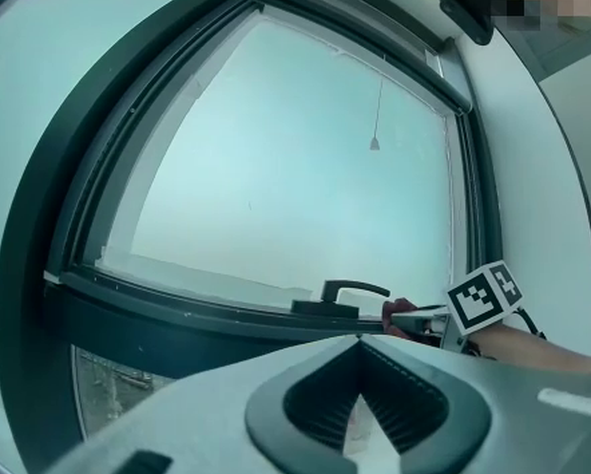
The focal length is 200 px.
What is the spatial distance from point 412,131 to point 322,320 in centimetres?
58.4

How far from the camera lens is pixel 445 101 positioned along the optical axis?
48.9 cm

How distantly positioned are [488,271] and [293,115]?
0.457 meters

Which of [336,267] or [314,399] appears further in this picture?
[336,267]

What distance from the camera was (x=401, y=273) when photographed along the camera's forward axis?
408 mm

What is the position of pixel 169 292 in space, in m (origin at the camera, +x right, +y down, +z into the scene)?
(-0.174, 0.073, 0.265)

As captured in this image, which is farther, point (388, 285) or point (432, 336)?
point (388, 285)

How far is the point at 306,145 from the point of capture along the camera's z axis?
0.407 metres

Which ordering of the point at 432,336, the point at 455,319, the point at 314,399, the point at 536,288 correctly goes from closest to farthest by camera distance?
the point at 314,399 < the point at 455,319 < the point at 432,336 < the point at 536,288

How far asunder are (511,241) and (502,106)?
0.523m

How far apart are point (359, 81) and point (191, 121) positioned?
457 millimetres

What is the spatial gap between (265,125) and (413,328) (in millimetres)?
460

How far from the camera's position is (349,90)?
46.9 centimetres

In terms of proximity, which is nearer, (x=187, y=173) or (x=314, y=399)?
(x=314, y=399)

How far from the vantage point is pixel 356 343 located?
0.092m

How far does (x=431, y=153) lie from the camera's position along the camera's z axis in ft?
1.674

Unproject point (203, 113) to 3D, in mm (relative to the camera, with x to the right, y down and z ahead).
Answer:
(-192, -240, 370)

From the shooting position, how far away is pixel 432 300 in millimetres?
419

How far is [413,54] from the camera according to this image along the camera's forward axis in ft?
1.421

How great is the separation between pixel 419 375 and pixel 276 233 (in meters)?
0.320

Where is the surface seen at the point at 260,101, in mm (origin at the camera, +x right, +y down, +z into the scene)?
(-89, -289, 402)

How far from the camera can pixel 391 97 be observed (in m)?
0.509

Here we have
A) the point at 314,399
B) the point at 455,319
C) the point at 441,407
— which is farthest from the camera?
the point at 455,319
